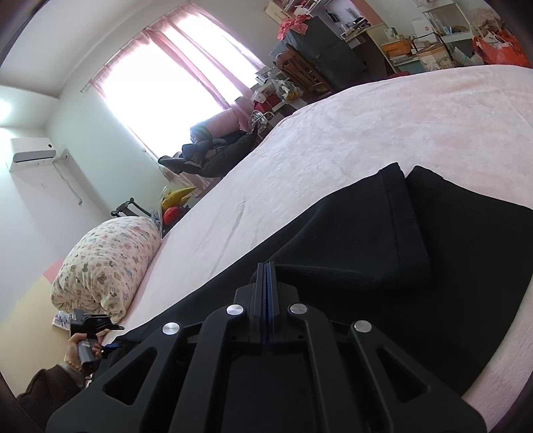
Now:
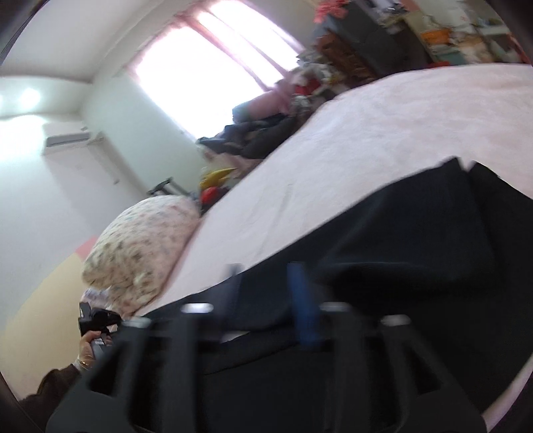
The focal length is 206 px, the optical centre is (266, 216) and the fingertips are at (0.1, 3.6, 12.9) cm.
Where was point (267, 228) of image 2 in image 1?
[222, 245]
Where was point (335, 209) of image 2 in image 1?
[283, 223]
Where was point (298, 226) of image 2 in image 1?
[249, 242]
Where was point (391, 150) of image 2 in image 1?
[339, 162]
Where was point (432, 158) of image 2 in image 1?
[376, 167]
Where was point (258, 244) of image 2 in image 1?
[213, 262]
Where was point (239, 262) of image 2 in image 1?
[196, 281]
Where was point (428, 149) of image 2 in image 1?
[373, 159]
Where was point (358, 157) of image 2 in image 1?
[307, 171]
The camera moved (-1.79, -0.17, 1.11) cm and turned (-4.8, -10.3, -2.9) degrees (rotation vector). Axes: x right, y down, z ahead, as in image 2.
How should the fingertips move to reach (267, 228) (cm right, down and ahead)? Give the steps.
Same point in image 1: (222, 245)
Lens distortion: small
Without the rotation = (222, 245) rotated by (4.8, 10.3, 2.9) degrees = (259, 226)
Shift in x = 259 - 267 = -8 px, too small to triangulate
Depth ≈ 37.6 cm
Right of the camera = (x - centre x) · depth / focal length = (267 - 266) · 37.6 / 206 = 0.2 cm
Down from the camera = (y - centre y) · depth / focal length = (228 - 216) · 37.6 / 206 = 2.2 cm
From the fingertips = (right, down, depth) - fingertips = (0.2, 2.2, 37.6) - (0.1, 3.6, 12.9) = (0.1, -1.4, 24.7) cm
Would the fingertips close on that exact spot? no
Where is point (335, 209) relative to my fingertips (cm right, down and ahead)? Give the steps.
Same point in image 1: (283, 223)
Lens distortion: too large to triangulate
Depth ≈ 25.1 cm
Right of the camera ≈ 8.8 cm
Down from the camera ≈ -0.9 cm
From the fingertips = (right, down, depth) - fingertips = (8.8, -0.9, 25.1) - (0.1, 3.6, 12.9) = (8.7, -4.5, 12.2) cm
Would the fingertips close on that exact spot? no
